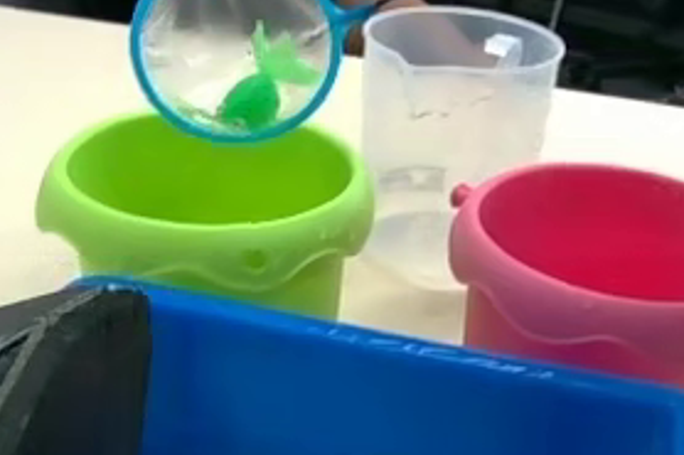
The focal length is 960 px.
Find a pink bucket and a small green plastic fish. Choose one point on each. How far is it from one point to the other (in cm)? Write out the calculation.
Pink bucket: pixel (631, 274), depth ≈ 37.1 cm
Small green plastic fish: pixel (252, 104), depth ≈ 34.9 cm
Difference across the image ≈ 15.5 cm
Depth difference = 37.1 - 34.9 = 2.2 cm
Straight-line distance = sqrt(difference across the image^2 + depth difference^2) = sqrt(15.5^2 + 2.2^2) = 15.7 cm
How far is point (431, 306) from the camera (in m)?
0.442
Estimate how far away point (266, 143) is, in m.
0.363
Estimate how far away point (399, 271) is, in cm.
45.8
